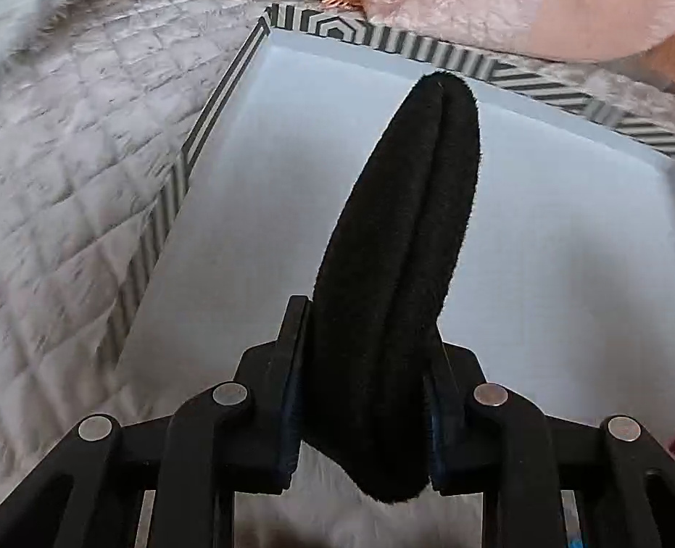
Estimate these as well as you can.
Q: What depth would a depth sensor at the camera report for pixel 32,198?
A: 20.7 cm
Q: How far into the scene is pixel 119,65, counting from the camera?
A: 25.4 cm
Q: Tell me if pixel 435,351 is beyond 20 cm from the camera.
A: no
Q: How far is pixel 659,39 from where the picture was taken?
A: 26.3 cm
Q: How far away does pixel 568,248 sit from the point where this was shot?
A: 23.4 cm
Q: Compare pixel 351,300 with pixel 222,111: which one is closer to the camera?
A: pixel 351,300
Q: Tell me how far it is between pixel 568,248 and pixel 659,39.
A: 22.4 cm
